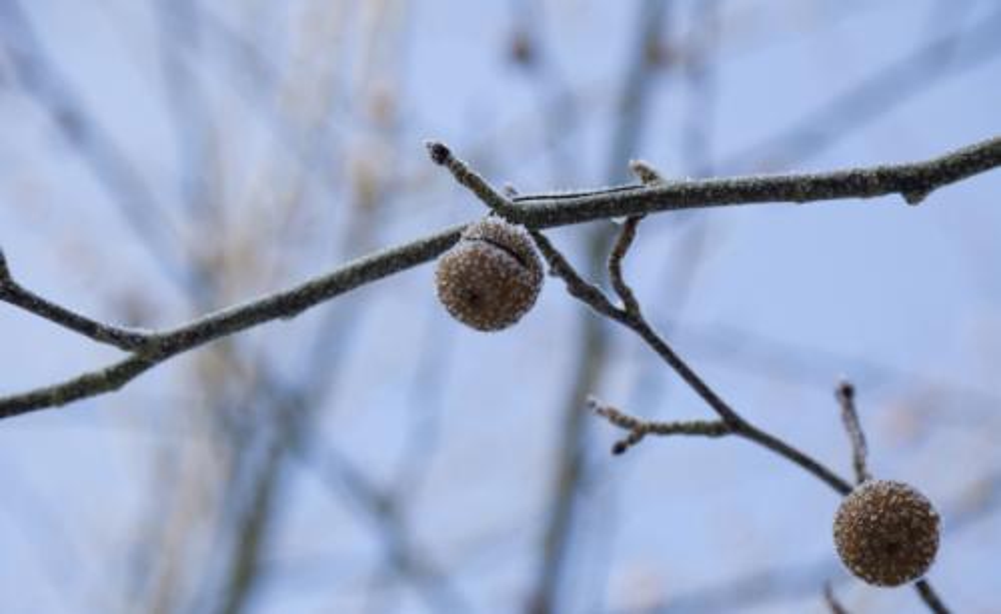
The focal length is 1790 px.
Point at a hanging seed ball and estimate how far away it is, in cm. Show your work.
Location: (489, 275)
Endpoints: (463, 323), (517, 227)
Size in the image = √((517 − 463)² + (323 − 227)²) = 110 px
Actual size ≈ 2.3 cm
Distance from the camera = focal length × actual size ÷ size in the image = 1790 × 2.3 ÷ 110 = 37.4 cm
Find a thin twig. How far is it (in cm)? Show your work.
Location: (655, 427)
Endpoints: (591, 409), (731, 433)
Size in the image = √((731 − 591)² + (433 − 409)²) = 142 px
Actual size ≈ 3.3 cm
Distance from the camera = focal length × actual size ÷ size in the image = 1790 × 3.3 ÷ 142 = 41.6 cm
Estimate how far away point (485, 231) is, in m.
0.369
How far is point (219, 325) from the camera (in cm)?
35.6
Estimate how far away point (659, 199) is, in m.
0.345
